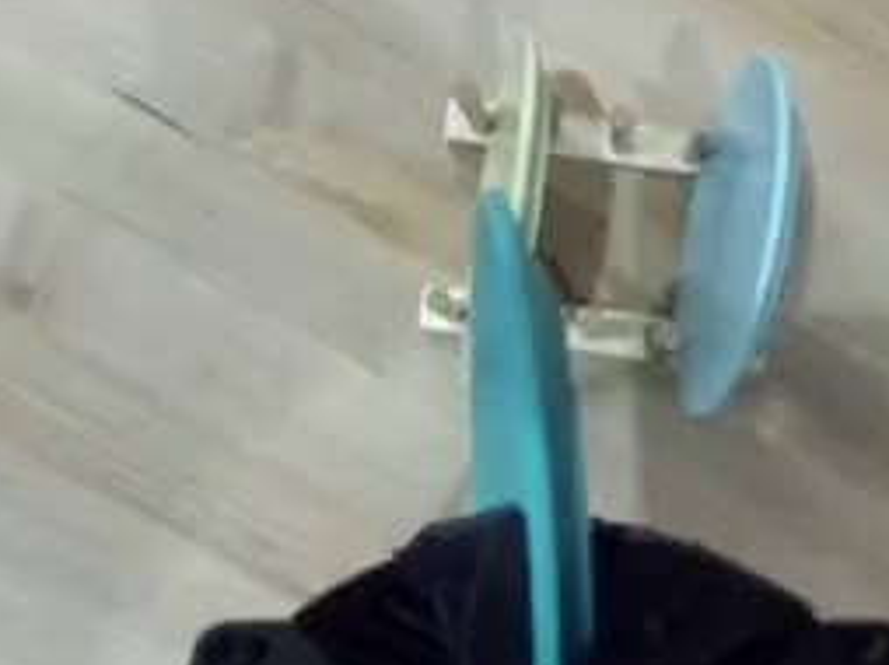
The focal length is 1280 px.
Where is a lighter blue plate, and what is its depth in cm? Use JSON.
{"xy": [736, 250], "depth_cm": 39.2}
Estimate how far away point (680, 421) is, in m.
0.48
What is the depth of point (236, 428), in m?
0.48
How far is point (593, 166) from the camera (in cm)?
47.0
